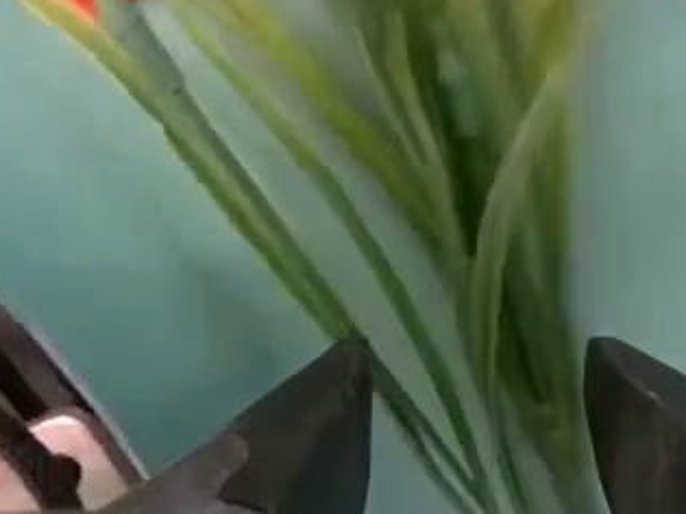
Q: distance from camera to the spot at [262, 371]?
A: approximately 146 millimeters
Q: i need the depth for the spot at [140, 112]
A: approximately 131 millimeters
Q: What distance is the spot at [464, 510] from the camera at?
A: approximately 150 millimeters
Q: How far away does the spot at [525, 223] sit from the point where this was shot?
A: approximately 124 millimeters
